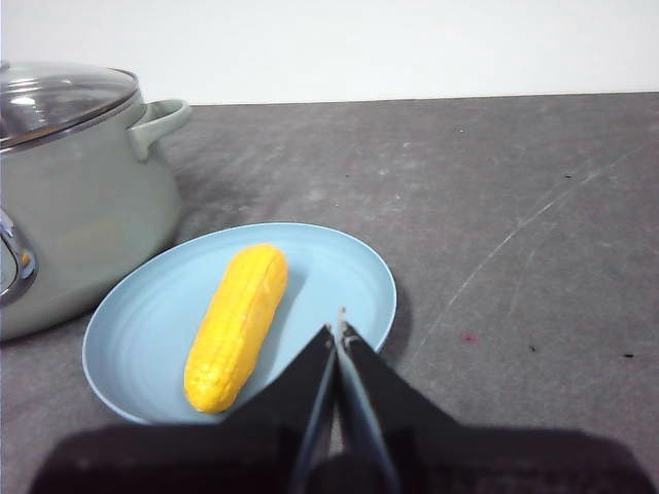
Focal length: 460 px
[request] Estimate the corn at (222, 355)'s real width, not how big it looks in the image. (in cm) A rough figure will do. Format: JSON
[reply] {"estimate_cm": 4}
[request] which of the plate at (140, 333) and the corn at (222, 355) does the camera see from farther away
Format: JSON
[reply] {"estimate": "plate"}
